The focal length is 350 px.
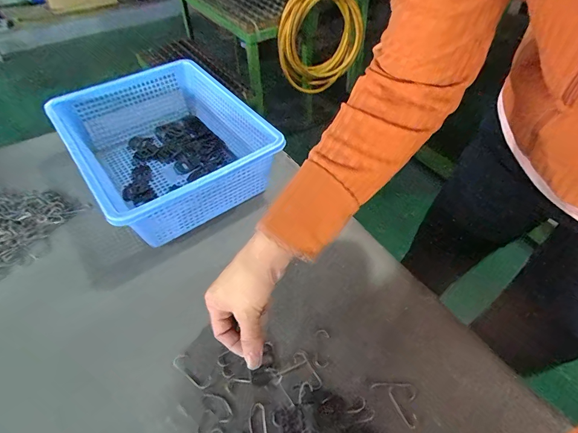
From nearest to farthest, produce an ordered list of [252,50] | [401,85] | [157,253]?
1. [401,85]
2. [157,253]
3. [252,50]

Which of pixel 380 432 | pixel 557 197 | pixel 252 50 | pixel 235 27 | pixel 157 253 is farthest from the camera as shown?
pixel 235 27

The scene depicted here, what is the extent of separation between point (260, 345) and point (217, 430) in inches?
3.77

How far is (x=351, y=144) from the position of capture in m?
0.32

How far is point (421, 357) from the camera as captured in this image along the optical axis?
0.39 meters

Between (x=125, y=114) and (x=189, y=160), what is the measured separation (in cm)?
14.3

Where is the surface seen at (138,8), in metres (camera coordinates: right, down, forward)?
(-0.954, -1.331, 2.285)

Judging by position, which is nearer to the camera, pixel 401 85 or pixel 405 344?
pixel 401 85

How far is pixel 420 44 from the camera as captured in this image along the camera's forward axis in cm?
26.5

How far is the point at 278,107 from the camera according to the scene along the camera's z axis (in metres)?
1.58

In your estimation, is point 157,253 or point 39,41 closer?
point 157,253

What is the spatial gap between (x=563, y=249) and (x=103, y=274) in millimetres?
616

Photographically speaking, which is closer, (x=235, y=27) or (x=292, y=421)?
(x=292, y=421)

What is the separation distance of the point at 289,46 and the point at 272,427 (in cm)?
129.9

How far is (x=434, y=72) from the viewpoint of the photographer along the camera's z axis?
28.5 centimetres

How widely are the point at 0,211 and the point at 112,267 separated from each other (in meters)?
0.20

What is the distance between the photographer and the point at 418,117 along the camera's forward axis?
31.7 cm

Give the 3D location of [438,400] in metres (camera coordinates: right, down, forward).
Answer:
(0.155, 0.189, 0.358)

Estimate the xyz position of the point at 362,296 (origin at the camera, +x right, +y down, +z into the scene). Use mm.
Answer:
(92, 99, 435)

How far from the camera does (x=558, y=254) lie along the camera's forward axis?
0.47 meters

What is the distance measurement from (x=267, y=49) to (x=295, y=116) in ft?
1.21

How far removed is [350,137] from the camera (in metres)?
0.32

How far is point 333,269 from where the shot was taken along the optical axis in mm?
455
